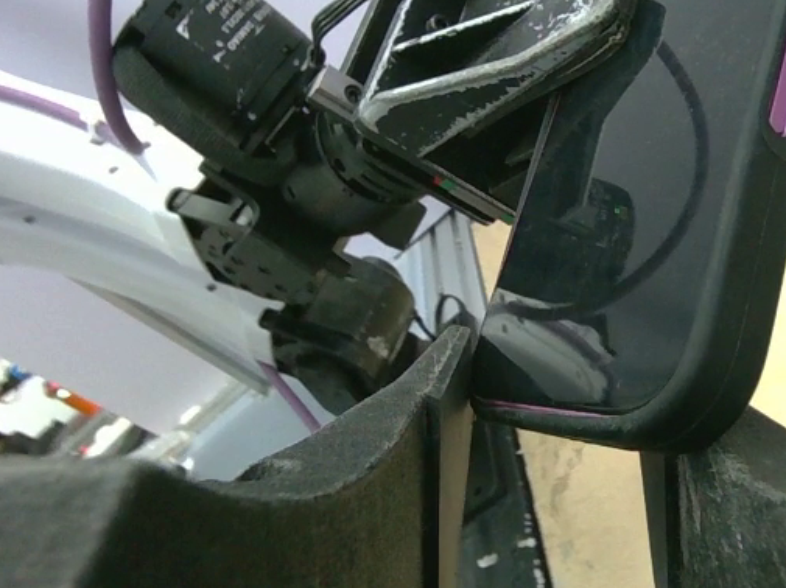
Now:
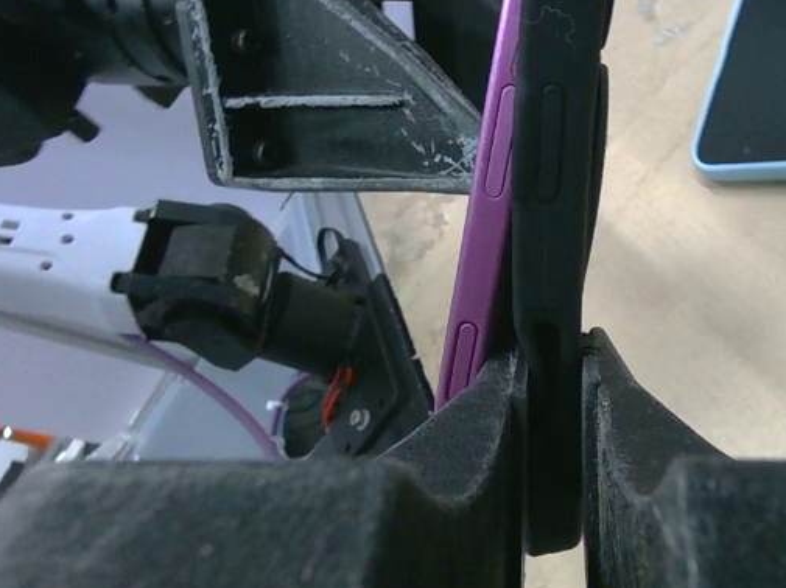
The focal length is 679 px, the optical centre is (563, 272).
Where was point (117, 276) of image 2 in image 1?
[267, 312]
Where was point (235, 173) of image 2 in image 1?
moved
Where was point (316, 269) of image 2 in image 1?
[432, 330]
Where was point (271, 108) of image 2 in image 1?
hidden
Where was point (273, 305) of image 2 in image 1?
[393, 367]
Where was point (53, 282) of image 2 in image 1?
[211, 302]
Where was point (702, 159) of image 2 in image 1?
out of view
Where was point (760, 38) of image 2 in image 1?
out of view
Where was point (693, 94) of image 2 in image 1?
out of view
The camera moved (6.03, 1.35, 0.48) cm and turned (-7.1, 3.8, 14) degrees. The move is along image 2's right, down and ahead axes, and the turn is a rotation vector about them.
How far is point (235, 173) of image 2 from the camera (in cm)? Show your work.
Same point in image 1: it moved, so can't triangulate
Estimated depth ≈ 18.3 cm
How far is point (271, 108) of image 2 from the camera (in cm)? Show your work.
Same point in image 1: hidden, so can't triangulate
Estimated depth ≈ 18.4 cm
